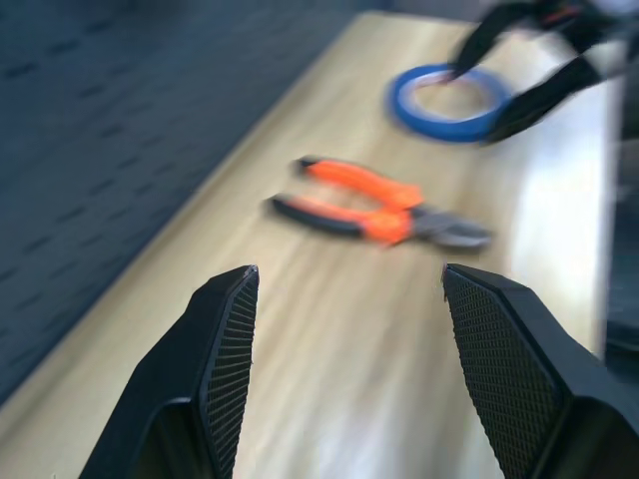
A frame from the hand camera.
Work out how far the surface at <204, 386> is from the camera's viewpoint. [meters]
0.061 m
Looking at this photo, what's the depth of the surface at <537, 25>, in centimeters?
28.0 cm
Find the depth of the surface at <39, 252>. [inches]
9.4 in
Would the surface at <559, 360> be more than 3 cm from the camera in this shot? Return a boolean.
True
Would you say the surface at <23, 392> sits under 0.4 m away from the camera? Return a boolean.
True
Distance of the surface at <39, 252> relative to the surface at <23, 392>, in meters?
0.086 m
